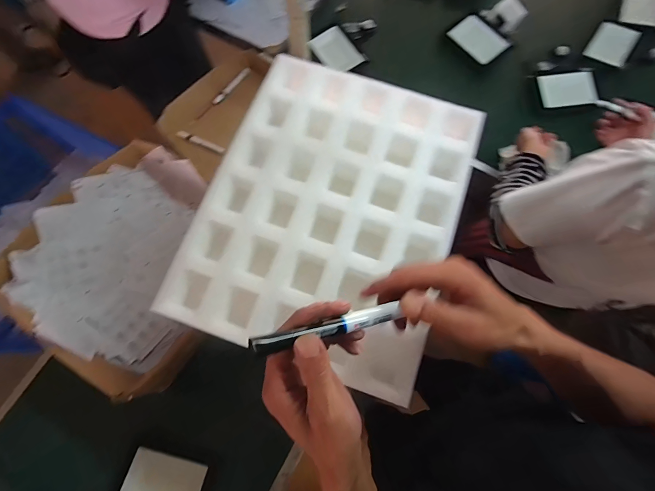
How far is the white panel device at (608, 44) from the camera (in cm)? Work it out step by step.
Opposite edges: (621, 24), (602, 63)
Real size ~ 12.6 cm
Apparent size = sqrt((621 - 602)**2 + (63 - 24)**2) = 43 px
Focal length ~ 330 px
Depth = focal length * real size / apparent size = 330 * 12.6 / 43 = 96.7 cm
